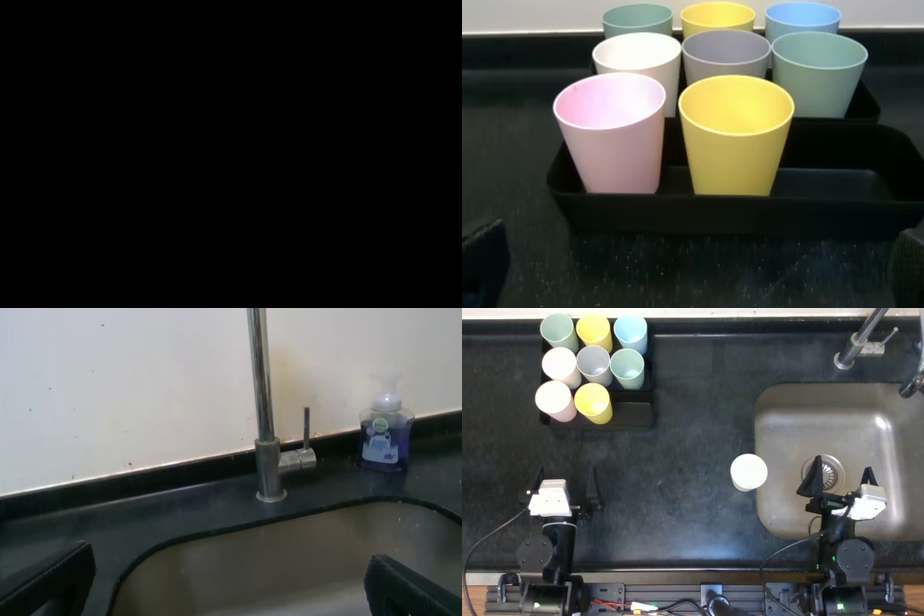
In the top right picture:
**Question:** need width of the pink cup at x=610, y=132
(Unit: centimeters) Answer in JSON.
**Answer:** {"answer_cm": 6.6}

